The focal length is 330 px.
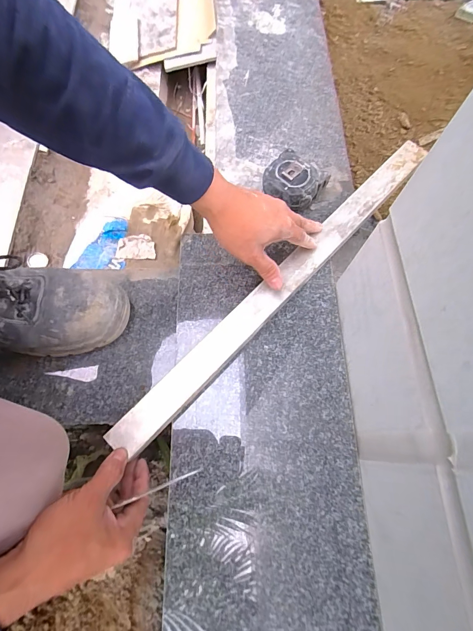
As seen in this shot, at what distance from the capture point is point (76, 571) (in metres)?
0.265

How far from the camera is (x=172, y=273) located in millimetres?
475

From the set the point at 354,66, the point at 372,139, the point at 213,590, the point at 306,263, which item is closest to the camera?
the point at 213,590

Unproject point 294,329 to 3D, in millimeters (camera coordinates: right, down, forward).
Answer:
(75, 18, 432)

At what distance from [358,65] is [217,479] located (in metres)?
1.055

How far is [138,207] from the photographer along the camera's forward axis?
1758 millimetres

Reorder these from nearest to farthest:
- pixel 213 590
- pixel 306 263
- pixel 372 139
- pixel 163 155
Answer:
pixel 163 155
pixel 213 590
pixel 306 263
pixel 372 139

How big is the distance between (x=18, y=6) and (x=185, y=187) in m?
0.152

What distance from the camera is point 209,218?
337 mm

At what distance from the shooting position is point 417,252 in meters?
0.264

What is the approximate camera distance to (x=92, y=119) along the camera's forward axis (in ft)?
0.811

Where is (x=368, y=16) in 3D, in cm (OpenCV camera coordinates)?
(37.6, -85.3, 94.7)

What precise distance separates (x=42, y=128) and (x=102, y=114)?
48mm

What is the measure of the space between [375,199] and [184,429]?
0.409 m

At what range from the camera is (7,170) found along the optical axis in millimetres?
1745

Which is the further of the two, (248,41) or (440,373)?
(248,41)

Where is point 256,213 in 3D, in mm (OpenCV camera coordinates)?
(22, -109, 353)

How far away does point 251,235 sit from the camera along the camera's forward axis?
354 millimetres

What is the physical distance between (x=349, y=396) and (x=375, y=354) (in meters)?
0.082

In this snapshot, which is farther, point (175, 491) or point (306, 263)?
point (306, 263)

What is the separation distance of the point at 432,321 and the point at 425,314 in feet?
0.034

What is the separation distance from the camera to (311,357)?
42.0cm

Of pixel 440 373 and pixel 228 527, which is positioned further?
pixel 228 527
